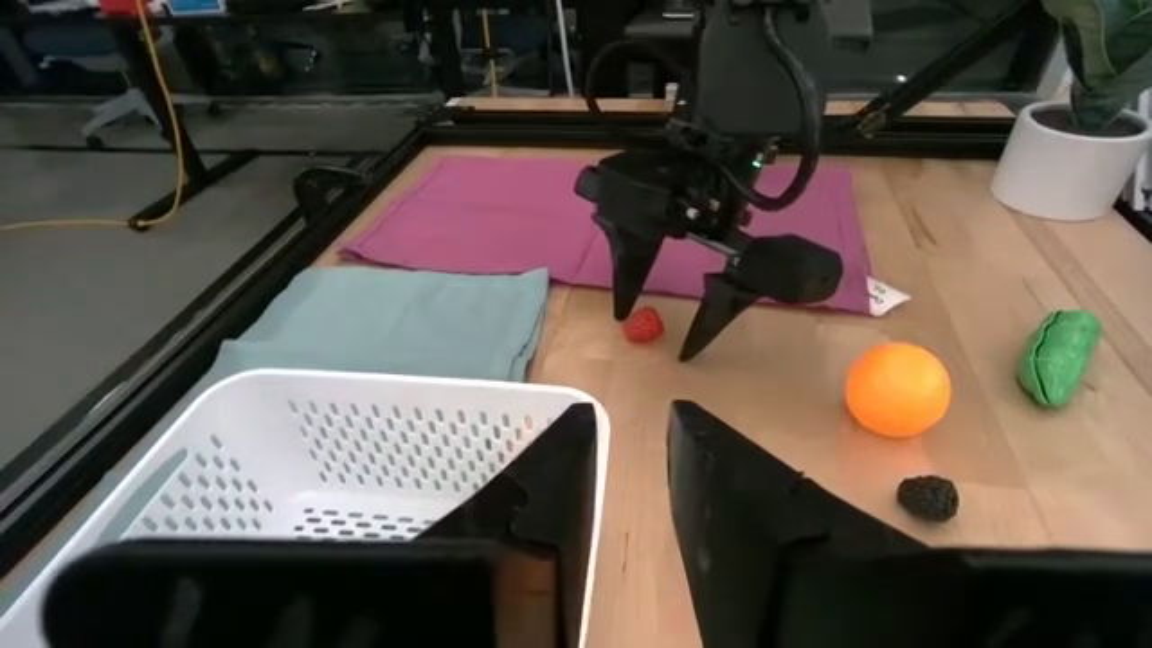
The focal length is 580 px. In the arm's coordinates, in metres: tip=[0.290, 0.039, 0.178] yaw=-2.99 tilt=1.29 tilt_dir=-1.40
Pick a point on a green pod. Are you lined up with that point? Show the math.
Green pod: at (1062, 342)
Spot straight below the gripper: below the image
Offset right in the image ~ 0.279 m
Offset up in the image ~ 0.207 m
Image right, in the arm's axes = (cos(yaw), sin(yaw)) = (cos(-2.99), sin(-2.99)) = (-0.989, -0.151)
Image up, in the arm's axes = (-sin(yaw), cos(yaw)) = (0.151, -0.989)
Move = offset right * image right + offset up * image up = 0.279 * (-0.989, -0.151) + 0.207 * (0.151, -0.989) = (-0.245, -0.247) m
New position = tip + move = (0.290, 0.039) + (-0.245, -0.247) = (0.045, -0.208) m
Length of the move = sqrt((-0.245)**2 + (-0.247)**2) = 0.348 m
Lined up (within 0.02 m)? 0.348 >= 0.02, so no
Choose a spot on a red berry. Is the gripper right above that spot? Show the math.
Red berry: at (641, 324)
Spot straight below the gripper: below the image
Offset right in the image ~ 0.022 m
Offset up in the image ~ 0.257 m
Image right, in the arm's axes = (cos(yaw), sin(yaw)) = (cos(-2.99), sin(-2.99)) = (-0.989, -0.151)
Image up, in the arm's axes = (-sin(yaw), cos(yaw)) = (0.151, -0.989)
Move = offset right * image right + offset up * image up = 0.022 * (-0.989, -0.151) + 0.257 * (0.151, -0.989) = (0.017, -0.257) m
New position = tip + move = (0.290, 0.039) + (0.017, -0.257) = (0.307, -0.218) m
Length of the move = sqrt(0.017**2 + (-0.257)**2) = 0.258 m
Lined up (within 0.02 m)? 0.258 >= 0.02, so no
